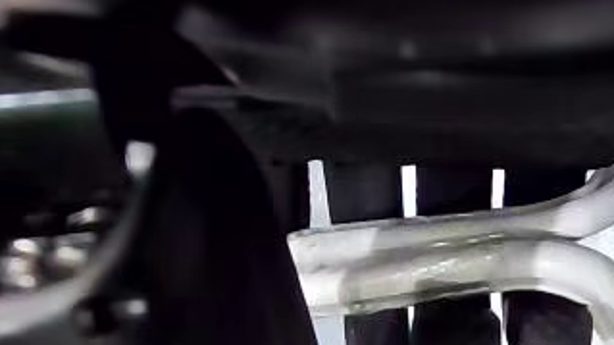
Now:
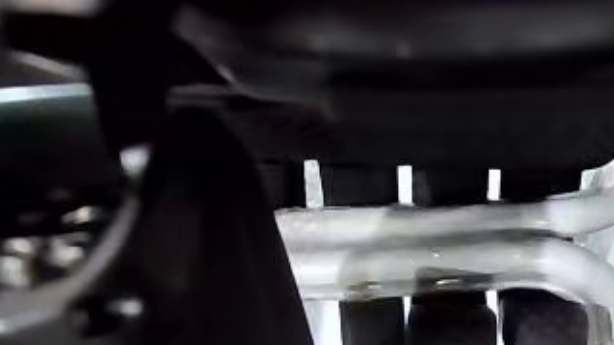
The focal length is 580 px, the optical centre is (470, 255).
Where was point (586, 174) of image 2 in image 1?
on the gripper
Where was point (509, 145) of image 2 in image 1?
on the gripper
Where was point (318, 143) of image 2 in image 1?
on the gripper
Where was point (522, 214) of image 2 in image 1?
moved
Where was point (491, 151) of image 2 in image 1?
on the gripper
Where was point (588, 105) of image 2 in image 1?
on the gripper
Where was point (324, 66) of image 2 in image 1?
on the gripper
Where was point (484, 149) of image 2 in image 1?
on the gripper
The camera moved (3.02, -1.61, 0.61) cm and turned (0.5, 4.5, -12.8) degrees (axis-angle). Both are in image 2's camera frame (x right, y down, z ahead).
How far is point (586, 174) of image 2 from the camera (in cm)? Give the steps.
Match in image 1: it moves with the camera, so can't triangulate
Depth ~ 8.9 cm
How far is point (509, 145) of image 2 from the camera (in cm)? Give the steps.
Match in image 1: it moves with the camera, so can't triangulate
Depth ~ 6.9 cm
